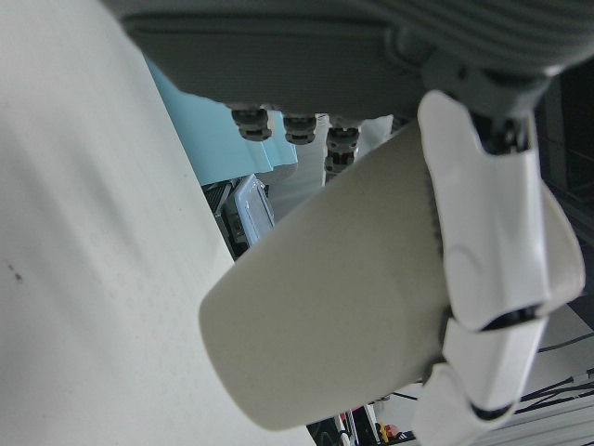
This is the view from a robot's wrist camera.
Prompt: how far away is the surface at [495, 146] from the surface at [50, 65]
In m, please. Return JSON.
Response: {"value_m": 0.302}

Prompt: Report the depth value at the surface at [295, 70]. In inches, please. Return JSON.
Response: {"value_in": 3.2}

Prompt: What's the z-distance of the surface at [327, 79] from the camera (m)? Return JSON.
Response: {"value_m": 0.082}

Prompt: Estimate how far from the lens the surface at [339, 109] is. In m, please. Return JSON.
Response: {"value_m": 0.090}

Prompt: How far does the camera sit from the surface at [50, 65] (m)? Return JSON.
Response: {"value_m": 0.282}

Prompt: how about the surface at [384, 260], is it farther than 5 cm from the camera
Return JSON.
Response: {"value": true}

